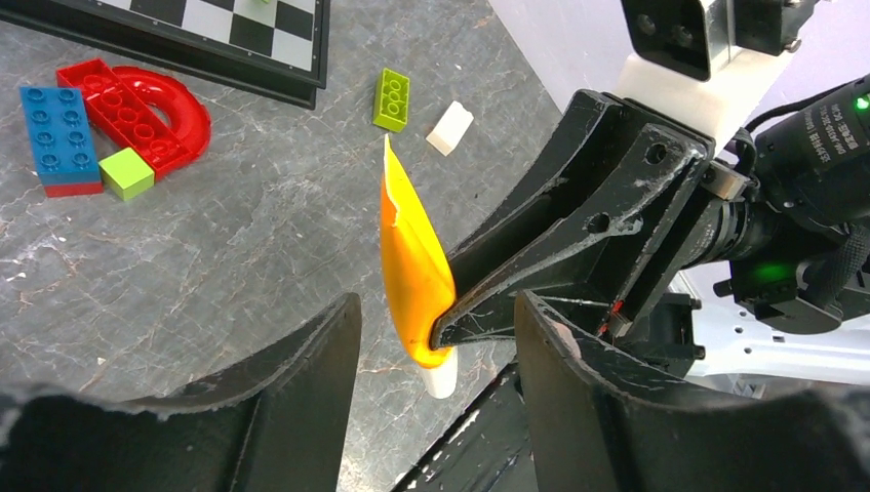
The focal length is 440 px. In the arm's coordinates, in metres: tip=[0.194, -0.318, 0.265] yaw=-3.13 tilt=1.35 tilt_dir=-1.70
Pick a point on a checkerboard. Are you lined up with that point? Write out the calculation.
Checkerboard: at (270, 28)
Where the gripper would land if lowered vertically: (273, 386)
Error right in the image ≈ -0.058 m
Error up in the image ≈ 0.309 m
Image right, in the arm's axes = (cos(yaw), sin(yaw)) = (cos(-3.13), sin(-3.13)) = (-1.000, -0.012)
Image up, in the arm's axes = (-sin(yaw), cos(yaw)) = (0.012, -1.000)
Move = error right × image right + error up × image up = -0.058 × (-1.000, -0.012) + 0.309 × (0.012, -1.000) = (0.062, -0.308) m
Target = tip + move = (0.194, -0.318) + (0.062, -0.308) = (0.256, -0.626) m
Distance to move = √(0.062² + (-0.308)²) = 0.314 m
Lined up (within 0.02 m)? 0.314 ≥ 0.02, so no
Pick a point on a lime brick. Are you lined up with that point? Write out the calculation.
Lime brick: at (128, 173)
Where the gripper would land if lowered vertically: (273, 386)
Error right in the image ≈ -0.128 m
Error up in the image ≈ 0.137 m
Image right, in the arm's axes = (cos(yaw), sin(yaw)) = (cos(-3.13), sin(-3.13)) = (-1.000, -0.012)
Image up, in the arm's axes = (-sin(yaw), cos(yaw)) = (0.012, -1.000)
Move = error right × image right + error up × image up = -0.128 × (-1.000, -0.012) + 0.137 × (0.012, -1.000) = (0.130, -0.135) m
Target = tip + move = (0.194, -0.318) + (0.130, -0.135) = (0.324, -0.453) m
Distance to move = √(0.130² + (-0.135)²) = 0.187 m
Lined up (within 0.02 m)? 0.187 ≥ 0.02, so no
